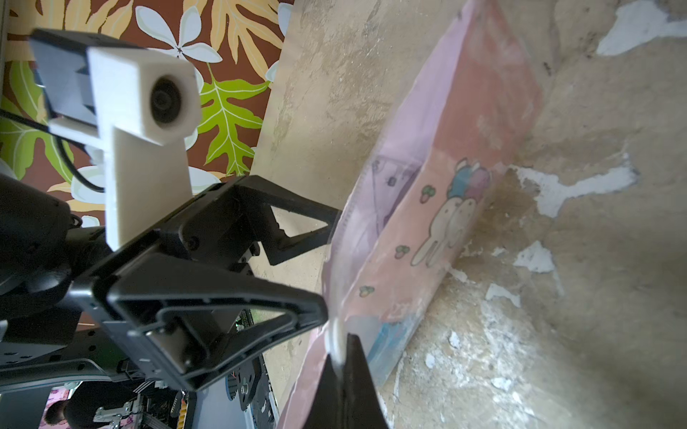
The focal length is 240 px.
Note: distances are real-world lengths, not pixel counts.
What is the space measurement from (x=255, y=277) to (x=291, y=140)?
32.7 cm

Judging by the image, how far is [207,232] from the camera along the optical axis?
0.139m

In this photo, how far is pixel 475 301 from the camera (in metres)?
0.133

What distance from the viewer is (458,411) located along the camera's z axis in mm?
132

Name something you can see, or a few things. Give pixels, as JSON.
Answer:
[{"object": "ruler", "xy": [389, 186]}]

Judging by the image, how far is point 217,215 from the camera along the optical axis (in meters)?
0.147

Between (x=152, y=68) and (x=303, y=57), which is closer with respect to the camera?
(x=152, y=68)

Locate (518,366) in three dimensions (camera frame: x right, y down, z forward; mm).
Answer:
(84, 67, 114)

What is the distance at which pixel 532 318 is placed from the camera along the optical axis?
11.2 cm

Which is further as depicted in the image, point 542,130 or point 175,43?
point 175,43

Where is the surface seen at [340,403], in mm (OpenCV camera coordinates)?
(0, 47, 64)

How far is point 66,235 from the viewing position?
0.144 m

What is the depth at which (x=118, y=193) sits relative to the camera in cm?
11.0

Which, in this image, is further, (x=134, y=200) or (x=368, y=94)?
(x=368, y=94)

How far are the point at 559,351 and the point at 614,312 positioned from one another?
0.025 m

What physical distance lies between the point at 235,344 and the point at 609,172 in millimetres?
182

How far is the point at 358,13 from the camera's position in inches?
11.22

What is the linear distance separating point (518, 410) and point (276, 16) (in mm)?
710
